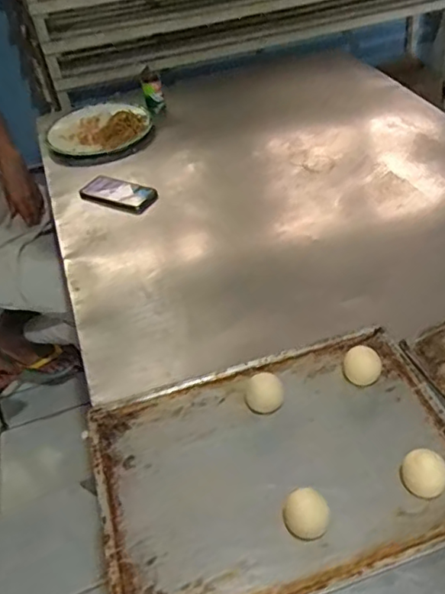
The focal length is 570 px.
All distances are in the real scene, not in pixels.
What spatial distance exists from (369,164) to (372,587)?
92.1 cm

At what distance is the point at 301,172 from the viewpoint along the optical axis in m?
1.281

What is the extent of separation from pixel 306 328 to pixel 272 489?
0.288 m

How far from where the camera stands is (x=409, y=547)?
0.639 m

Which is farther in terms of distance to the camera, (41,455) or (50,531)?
(41,455)

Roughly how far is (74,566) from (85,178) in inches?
38.34

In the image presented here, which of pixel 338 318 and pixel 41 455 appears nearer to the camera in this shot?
pixel 338 318

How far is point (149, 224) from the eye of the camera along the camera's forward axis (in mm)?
1214

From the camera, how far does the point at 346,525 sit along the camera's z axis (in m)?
0.660

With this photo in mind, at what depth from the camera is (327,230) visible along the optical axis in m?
1.111

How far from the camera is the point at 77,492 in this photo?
1659 millimetres

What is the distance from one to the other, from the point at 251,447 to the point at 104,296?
413 millimetres

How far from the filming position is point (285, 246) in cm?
106.6

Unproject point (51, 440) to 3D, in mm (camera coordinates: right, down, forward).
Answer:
(-554, 463, 1932)

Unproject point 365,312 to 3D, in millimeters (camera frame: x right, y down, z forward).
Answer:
(237, 26, 943)

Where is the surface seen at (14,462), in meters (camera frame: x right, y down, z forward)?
(-0.674, 0.534, 1.937)

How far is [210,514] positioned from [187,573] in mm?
73

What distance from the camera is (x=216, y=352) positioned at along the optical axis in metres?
0.904

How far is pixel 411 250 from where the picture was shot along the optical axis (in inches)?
40.84

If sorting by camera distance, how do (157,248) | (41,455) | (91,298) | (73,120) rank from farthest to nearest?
(41,455) → (73,120) → (157,248) → (91,298)

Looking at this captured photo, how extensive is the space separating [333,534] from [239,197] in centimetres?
80.2

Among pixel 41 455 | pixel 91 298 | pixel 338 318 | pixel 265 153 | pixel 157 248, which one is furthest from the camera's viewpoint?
pixel 41 455
